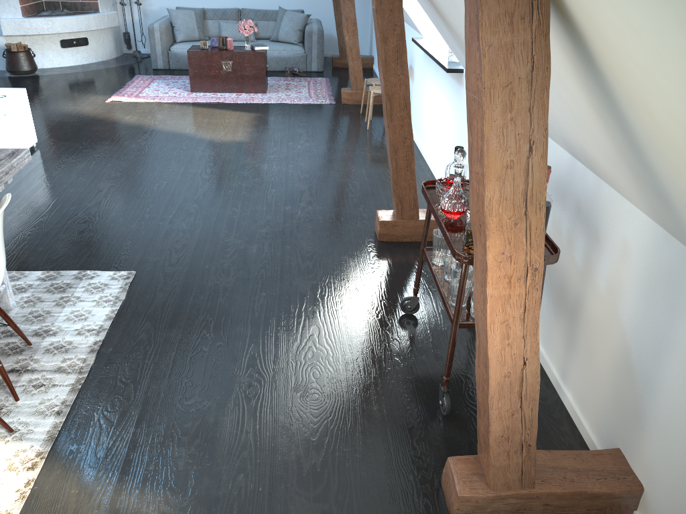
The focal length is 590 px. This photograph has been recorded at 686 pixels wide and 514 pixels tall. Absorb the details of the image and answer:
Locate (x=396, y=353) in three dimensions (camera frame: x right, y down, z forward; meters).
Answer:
(0.25, 0.45, 2.79)

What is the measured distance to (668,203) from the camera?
1.57 metres

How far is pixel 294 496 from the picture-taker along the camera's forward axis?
2062mm

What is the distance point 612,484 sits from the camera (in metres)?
1.95

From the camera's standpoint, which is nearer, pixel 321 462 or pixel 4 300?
pixel 321 462

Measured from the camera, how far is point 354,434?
233cm

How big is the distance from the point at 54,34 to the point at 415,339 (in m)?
7.71

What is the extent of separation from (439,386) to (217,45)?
595 cm

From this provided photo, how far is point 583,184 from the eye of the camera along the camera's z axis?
2354 millimetres

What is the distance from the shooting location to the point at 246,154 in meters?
5.27

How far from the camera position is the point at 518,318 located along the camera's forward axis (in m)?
1.60

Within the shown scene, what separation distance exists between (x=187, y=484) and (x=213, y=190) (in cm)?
278

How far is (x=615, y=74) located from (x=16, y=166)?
8.34 feet

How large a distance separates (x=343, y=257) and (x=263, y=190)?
1211 millimetres

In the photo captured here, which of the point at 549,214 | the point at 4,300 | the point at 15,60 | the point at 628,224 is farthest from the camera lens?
the point at 15,60

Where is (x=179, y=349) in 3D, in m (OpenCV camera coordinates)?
(-0.77, 0.43, 2.78)

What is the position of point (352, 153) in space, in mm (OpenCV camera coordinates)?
(88, -935, 5367)

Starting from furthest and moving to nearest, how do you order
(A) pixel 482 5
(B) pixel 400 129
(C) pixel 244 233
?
(C) pixel 244 233 > (B) pixel 400 129 > (A) pixel 482 5

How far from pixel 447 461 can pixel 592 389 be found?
0.67 meters

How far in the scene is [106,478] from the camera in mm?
2108

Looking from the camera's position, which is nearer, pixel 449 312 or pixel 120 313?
pixel 449 312

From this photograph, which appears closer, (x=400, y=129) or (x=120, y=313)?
(x=120, y=313)

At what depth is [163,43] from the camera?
8244 mm
